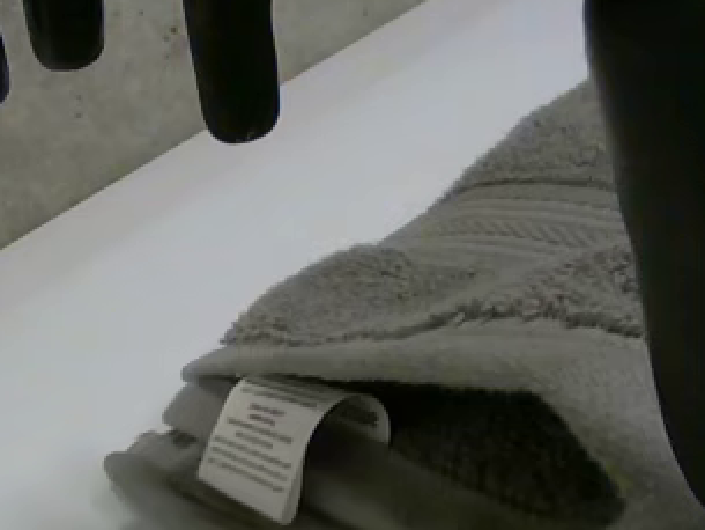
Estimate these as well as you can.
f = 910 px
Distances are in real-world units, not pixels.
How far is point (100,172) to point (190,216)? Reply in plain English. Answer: 16.8 cm or so.
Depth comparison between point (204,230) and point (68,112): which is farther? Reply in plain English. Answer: Point (68,112), it's more distant.
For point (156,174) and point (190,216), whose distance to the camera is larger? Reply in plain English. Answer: It's point (156,174).
